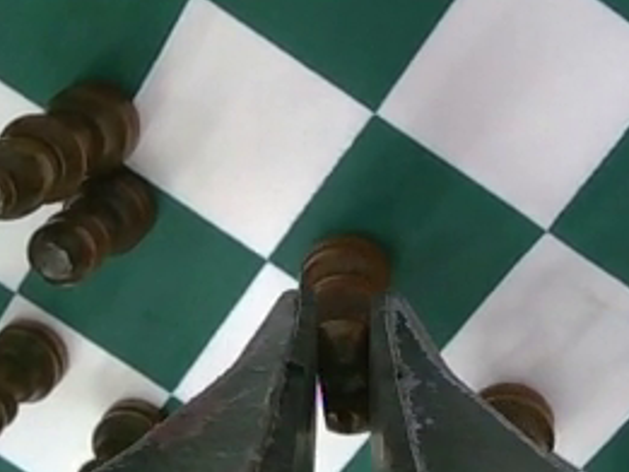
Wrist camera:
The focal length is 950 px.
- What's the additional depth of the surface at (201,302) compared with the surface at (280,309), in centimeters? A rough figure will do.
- The difference in camera distance, the surface at (201,302) minus the surface at (280,309), is 5 cm.
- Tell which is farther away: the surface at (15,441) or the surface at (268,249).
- Comparing the surface at (268,249) and the surface at (15,441), the more distant object is the surface at (15,441).
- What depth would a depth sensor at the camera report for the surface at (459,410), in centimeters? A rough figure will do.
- From the lens, the surface at (459,410) is about 10 cm away.
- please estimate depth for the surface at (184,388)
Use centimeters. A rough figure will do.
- Looking through the camera, the surface at (184,388) is about 19 cm away.
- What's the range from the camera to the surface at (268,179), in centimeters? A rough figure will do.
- The depth of the surface at (268,179) is 17 cm.
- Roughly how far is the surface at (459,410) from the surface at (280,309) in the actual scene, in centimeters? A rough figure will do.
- The actual distance between the surface at (459,410) and the surface at (280,309) is close to 4 cm.
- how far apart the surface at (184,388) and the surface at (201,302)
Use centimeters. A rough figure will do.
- The distance of the surface at (184,388) from the surface at (201,302) is about 2 cm.
